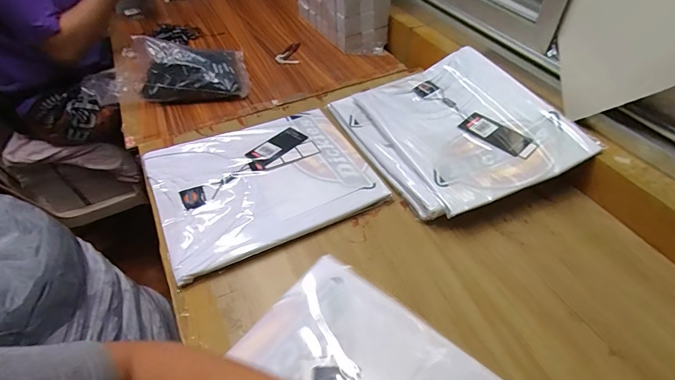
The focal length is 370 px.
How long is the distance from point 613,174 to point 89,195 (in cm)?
136.3

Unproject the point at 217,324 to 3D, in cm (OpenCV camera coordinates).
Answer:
(-14.3, 16.2, 44.9)

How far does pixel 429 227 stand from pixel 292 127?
1.036 feet

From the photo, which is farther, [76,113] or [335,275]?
[76,113]

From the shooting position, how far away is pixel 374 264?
514 mm

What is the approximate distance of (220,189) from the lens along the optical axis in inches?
22.77

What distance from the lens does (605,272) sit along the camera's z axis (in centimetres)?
50.1

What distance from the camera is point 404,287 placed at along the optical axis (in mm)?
498

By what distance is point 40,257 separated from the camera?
63.1 cm

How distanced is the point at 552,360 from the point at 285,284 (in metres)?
0.33

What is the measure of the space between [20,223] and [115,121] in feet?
1.43

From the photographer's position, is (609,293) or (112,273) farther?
(112,273)

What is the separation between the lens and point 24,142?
1075 millimetres

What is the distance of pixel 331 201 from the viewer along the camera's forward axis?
564 mm

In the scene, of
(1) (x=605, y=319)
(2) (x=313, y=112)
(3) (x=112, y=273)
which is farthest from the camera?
(3) (x=112, y=273)

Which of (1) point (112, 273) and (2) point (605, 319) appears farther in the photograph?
(1) point (112, 273)

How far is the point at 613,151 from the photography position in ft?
1.85

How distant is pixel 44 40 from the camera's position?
816 millimetres

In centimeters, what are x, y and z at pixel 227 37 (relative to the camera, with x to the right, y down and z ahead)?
(-31.9, -44.4, 108.9)

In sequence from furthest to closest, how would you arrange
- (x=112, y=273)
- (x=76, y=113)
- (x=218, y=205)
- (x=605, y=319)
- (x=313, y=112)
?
1. (x=76, y=113)
2. (x=112, y=273)
3. (x=313, y=112)
4. (x=218, y=205)
5. (x=605, y=319)

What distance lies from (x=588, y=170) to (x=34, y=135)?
52.66 inches

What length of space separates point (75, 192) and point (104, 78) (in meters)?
0.53

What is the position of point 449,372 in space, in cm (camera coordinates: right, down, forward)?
(11.7, 19.1, 39.2)
